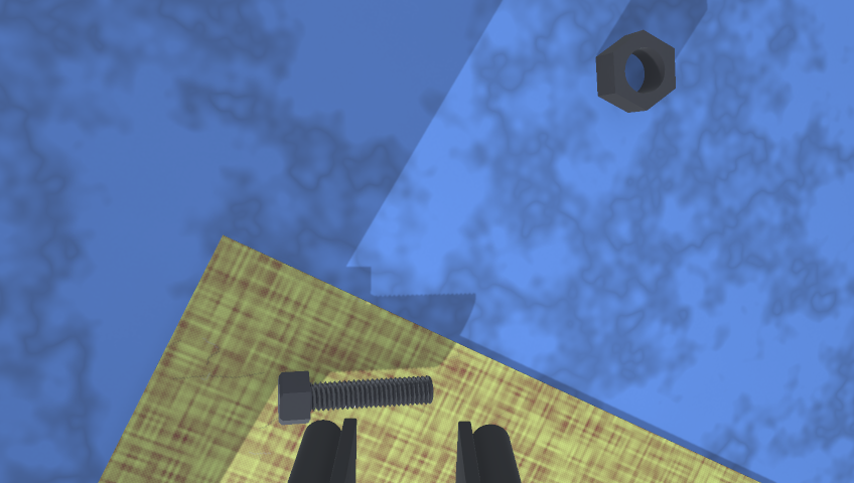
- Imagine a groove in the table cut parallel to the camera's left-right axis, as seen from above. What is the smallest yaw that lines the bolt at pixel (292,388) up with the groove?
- 2°
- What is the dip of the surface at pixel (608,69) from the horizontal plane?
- 89°
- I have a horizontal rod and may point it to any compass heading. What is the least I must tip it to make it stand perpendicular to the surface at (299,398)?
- 90°
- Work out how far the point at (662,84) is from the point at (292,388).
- 13.1 cm
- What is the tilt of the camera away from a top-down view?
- 17°
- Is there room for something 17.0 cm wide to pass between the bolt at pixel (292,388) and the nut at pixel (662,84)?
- nope
